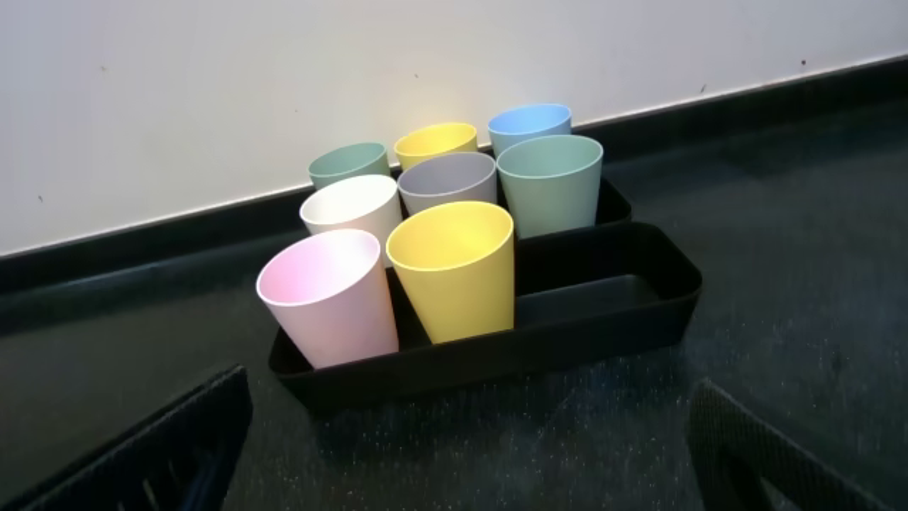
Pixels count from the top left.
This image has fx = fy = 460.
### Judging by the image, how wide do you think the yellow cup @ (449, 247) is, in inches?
2.5 in.

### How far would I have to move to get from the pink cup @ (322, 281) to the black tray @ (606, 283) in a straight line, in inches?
8.0 in.

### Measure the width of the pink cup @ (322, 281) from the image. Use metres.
0.065 m.

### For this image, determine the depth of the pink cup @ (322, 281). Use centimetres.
30.3 cm.

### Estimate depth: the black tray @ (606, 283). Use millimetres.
339 mm.

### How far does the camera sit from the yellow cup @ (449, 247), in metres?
0.310 m.

